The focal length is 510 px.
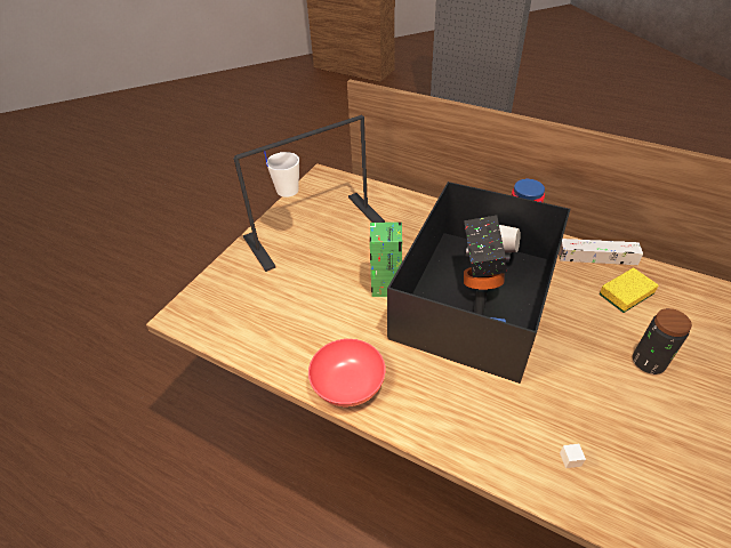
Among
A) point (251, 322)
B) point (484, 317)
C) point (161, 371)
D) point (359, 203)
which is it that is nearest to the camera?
point (484, 317)

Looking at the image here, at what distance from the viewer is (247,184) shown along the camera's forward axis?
2.681 m

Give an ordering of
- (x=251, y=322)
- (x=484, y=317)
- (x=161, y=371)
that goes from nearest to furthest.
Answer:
(x=484, y=317) → (x=251, y=322) → (x=161, y=371)

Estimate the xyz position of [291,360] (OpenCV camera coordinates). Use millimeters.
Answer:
(-163, 191, 1133)

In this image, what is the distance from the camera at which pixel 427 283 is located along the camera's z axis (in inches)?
50.33

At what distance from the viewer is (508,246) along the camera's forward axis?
1.236 m

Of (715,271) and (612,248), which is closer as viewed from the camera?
(612,248)

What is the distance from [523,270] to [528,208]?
0.522 feet

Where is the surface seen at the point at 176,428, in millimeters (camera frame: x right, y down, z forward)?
(-629, 515, 1706)

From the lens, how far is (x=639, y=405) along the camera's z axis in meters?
1.026

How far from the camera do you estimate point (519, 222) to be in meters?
1.283

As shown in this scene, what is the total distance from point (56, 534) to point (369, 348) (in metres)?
1.147

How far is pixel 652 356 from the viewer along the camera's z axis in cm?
103.8

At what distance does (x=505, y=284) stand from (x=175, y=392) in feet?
3.984

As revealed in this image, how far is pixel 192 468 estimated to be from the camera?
1.607 meters

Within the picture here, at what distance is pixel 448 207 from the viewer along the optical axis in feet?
4.412

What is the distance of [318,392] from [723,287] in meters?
1.004

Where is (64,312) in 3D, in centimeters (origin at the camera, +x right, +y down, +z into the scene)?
(-122.8, 15.6, 209.2)

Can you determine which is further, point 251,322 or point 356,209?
point 356,209

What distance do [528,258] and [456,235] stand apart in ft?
0.651

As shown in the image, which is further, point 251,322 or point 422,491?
point 422,491

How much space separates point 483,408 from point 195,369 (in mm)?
1201

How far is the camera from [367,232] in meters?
1.429
